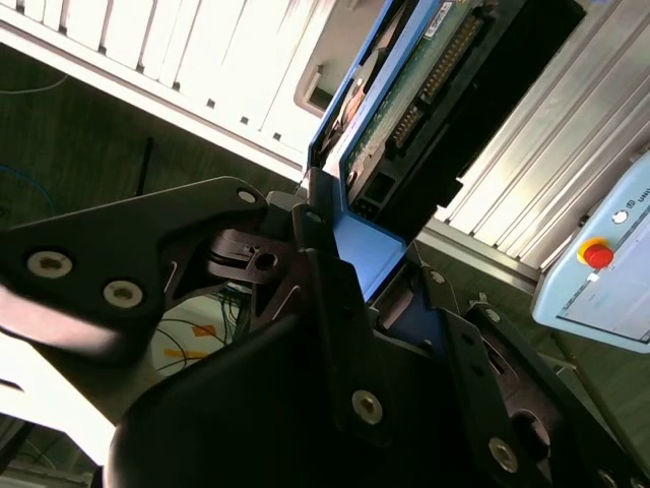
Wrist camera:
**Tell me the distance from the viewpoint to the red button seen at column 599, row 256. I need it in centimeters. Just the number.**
46.9

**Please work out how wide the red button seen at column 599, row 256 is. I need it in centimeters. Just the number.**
2.7

